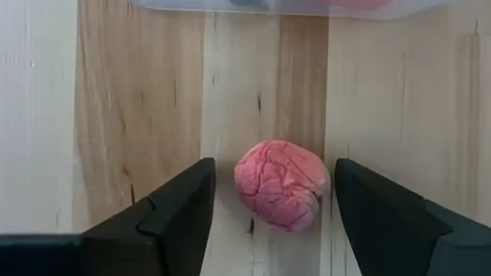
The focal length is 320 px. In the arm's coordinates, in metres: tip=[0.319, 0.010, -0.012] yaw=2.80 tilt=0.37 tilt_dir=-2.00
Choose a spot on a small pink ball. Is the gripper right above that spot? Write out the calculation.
Small pink ball: pixel (281, 171)
Going straight down, the gripper lands at: (281, 175)
Error right in the image: about -0.002 m
Error up in the image: about 0.003 m
Image right, in the arm's axes = (cos(yaw), sin(yaw)) = (cos(2.80), sin(2.80)) = (-0.942, 0.335)
Image up, in the arm's axes = (-sin(yaw), cos(yaw)) = (-0.335, -0.942)
Move = error right * image right + error up * image up = -0.002 * (-0.942, 0.335) + 0.003 * (-0.335, -0.942) = (0.001, -0.003) m
Target = tip + move = (0.319, 0.010) + (0.001, -0.003) = (0.320, 0.007) m
Length of the move = sqrt(0.001^2 + (-0.003)^2) = 0.003 m
Lined up (within 0.02 m)? 0.003 < 0.02, so yes
